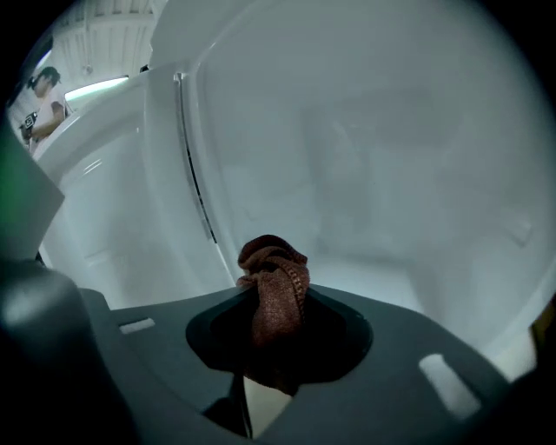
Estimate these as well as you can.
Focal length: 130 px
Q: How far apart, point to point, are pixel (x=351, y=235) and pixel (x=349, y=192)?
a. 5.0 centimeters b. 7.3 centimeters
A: b
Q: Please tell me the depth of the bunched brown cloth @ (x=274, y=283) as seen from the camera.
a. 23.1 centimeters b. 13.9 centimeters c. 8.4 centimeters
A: c
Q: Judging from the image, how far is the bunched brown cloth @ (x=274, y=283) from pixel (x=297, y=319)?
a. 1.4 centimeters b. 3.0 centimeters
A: b
